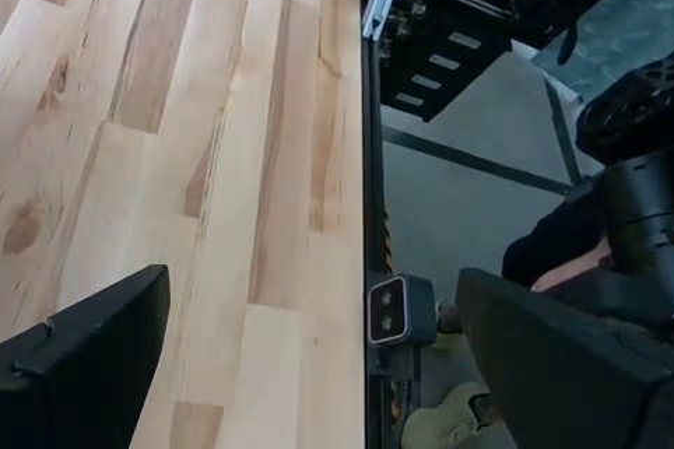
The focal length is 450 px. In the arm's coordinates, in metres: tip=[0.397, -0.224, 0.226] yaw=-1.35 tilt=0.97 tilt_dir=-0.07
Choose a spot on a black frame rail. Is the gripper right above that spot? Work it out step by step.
Black frame rail: at (371, 167)
Going straight down, the gripper lands at: (166, 415)
Gap right in the picture ≈ 0.158 m
Gap up in the picture ≈ 0.223 m
Picture right, in the arm's axes = (cos(yaw), sin(yaw)) = (cos(-1.35), sin(-1.35)) = (0.219, -0.976)
Picture up, in the arm's axes = (-sin(yaw), cos(yaw)) = (0.976, 0.219)
Move = gap right × picture right + gap up × picture up = 0.158 × (0.219, -0.976) + 0.223 × (0.976, 0.219) = (0.252, -0.105) m
Goal = tip + move = (0.397, -0.224) + (0.252, -0.105) = (0.649, -0.329) m
Distance to move = √(0.252² + (-0.105)²) = 0.273 m
Lined up (within 0.02 m)? 0.273 ≥ 0.02, so no
